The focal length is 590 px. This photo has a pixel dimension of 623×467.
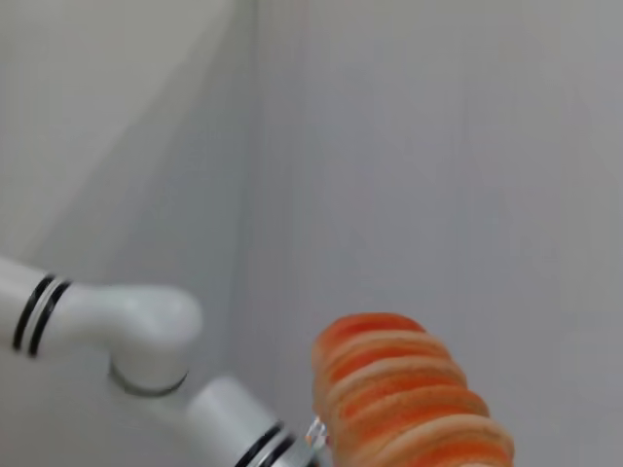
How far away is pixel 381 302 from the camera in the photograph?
891mm

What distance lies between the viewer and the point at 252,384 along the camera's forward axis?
1.310 m
